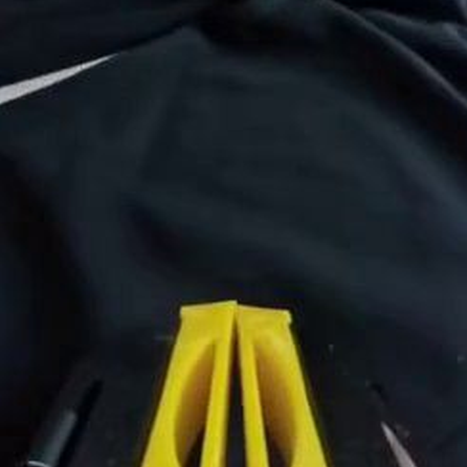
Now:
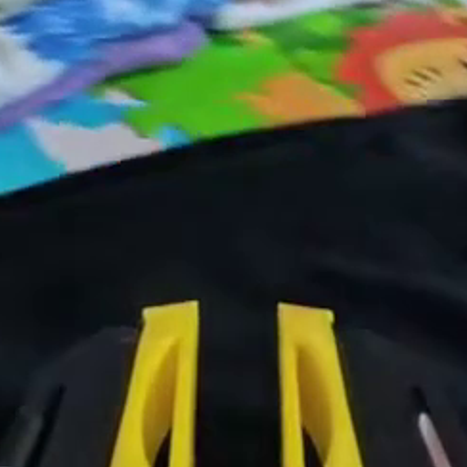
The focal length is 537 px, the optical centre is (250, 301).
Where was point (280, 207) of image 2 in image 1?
out of view
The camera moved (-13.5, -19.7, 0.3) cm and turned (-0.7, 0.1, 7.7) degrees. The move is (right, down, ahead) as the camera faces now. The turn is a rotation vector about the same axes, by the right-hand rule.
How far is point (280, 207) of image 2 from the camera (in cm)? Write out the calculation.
Same point in image 1: out of view, so can't triangulate
Depth by eye: about 34.3 cm
